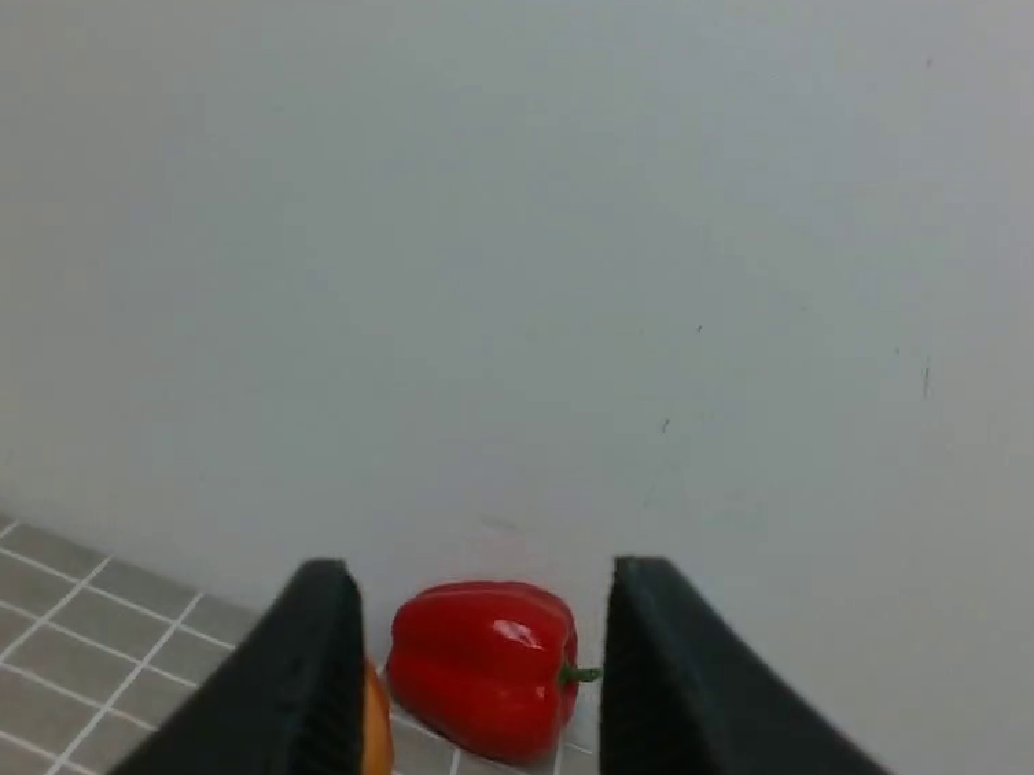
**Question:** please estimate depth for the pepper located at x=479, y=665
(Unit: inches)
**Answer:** 20.6 inches

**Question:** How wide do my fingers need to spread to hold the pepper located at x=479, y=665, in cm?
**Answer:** 8.7 centimeters

